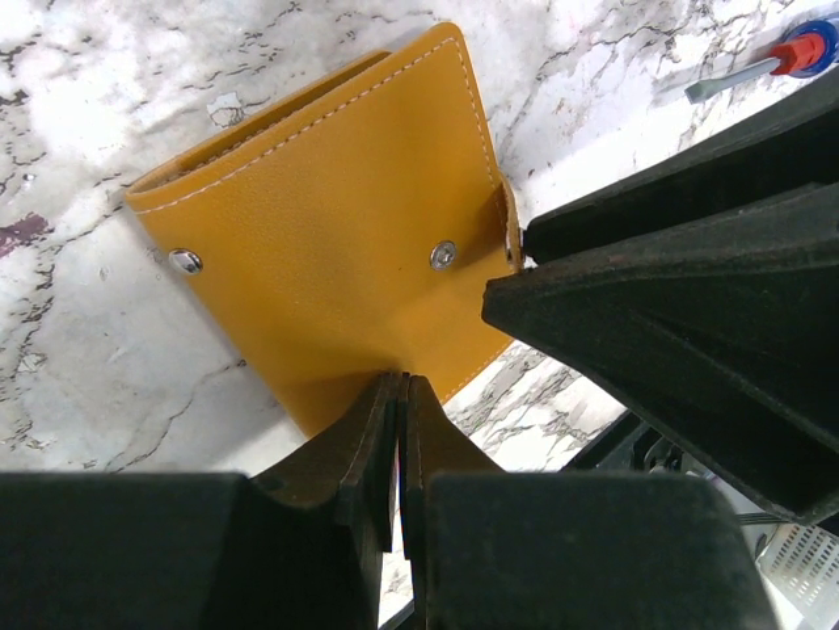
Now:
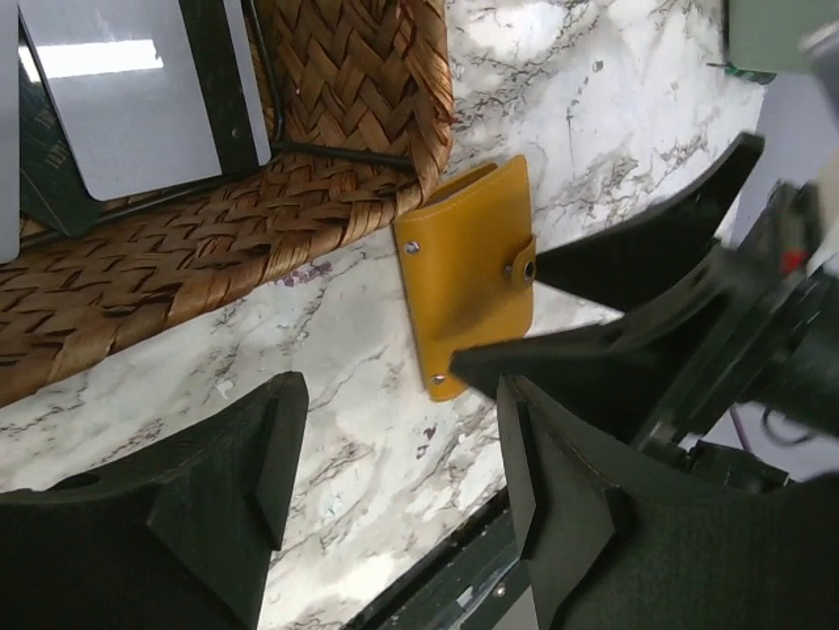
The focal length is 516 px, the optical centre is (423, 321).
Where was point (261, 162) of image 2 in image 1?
out of view
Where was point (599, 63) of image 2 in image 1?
out of view
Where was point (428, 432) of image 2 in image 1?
hidden
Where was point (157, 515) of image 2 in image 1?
on the gripper
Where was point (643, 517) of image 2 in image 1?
on the gripper
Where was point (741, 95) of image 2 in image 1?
out of view
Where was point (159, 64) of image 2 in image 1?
out of view
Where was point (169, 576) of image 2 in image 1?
on the gripper
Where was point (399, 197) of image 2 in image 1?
moved
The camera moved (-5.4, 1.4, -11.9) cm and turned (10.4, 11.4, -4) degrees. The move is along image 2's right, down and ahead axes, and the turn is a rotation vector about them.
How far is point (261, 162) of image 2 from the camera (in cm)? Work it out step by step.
Match in image 1: out of view, so can't triangulate
Estimated depth: about 16.2 cm
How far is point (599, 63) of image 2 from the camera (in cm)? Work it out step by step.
Match in image 1: out of view, so can't triangulate
Estimated depth: about 29.8 cm
